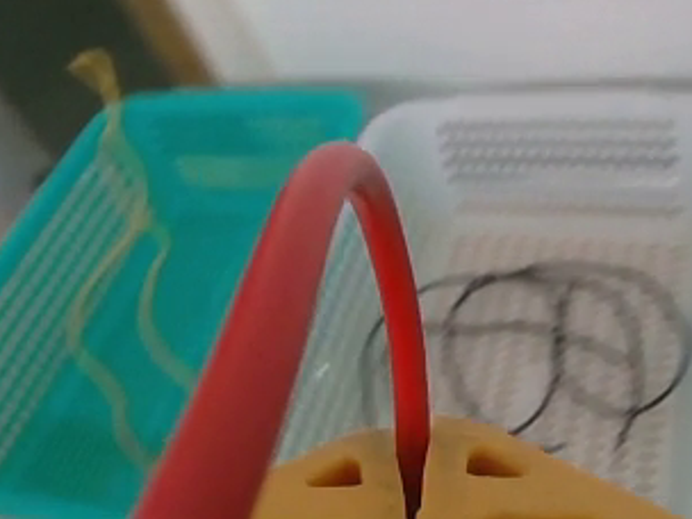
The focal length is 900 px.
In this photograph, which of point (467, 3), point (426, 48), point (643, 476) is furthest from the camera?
point (426, 48)

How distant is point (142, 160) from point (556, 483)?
750 mm

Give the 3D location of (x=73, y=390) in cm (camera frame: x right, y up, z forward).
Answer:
(-20.9, -9.9, 72.6)

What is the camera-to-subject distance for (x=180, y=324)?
2.394ft

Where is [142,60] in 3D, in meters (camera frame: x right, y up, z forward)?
(-0.593, 0.583, 2.612)

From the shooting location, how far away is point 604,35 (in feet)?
2.100

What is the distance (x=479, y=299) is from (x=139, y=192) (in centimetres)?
33.1

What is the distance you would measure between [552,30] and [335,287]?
258mm

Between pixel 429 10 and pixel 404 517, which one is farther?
pixel 429 10

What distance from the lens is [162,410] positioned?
68.2 centimetres

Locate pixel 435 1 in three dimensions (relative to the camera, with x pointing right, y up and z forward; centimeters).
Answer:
(7.0, 20.1, 67.9)

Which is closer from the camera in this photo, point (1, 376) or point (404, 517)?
point (404, 517)

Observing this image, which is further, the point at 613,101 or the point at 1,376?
the point at 1,376

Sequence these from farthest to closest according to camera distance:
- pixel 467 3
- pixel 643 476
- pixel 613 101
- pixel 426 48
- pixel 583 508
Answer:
1. pixel 426 48
2. pixel 467 3
3. pixel 613 101
4. pixel 643 476
5. pixel 583 508

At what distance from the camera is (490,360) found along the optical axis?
60.2cm

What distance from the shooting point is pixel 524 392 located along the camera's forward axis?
1.900 ft

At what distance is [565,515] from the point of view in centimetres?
7.4

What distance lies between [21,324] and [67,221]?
89mm

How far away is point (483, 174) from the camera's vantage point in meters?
0.649

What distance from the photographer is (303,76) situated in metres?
0.826

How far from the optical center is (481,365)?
60.2 centimetres

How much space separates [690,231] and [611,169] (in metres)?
0.067

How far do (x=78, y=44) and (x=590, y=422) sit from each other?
2594 mm
